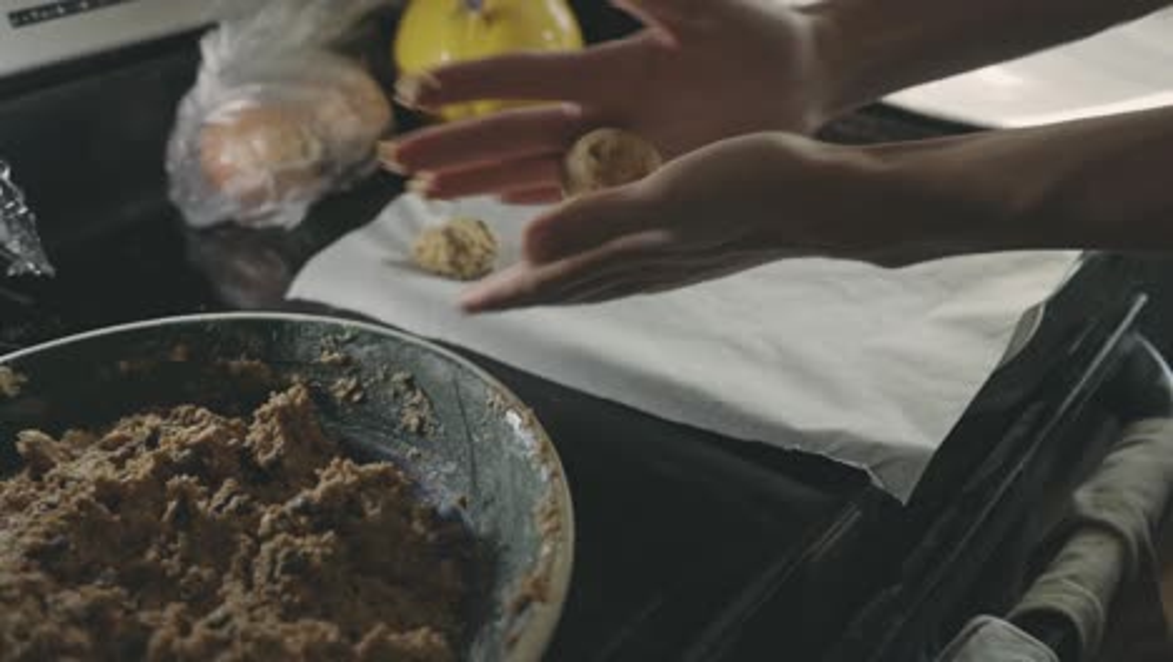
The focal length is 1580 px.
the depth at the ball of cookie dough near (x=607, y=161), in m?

0.587 m.

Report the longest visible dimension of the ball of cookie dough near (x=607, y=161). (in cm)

3.6 cm.

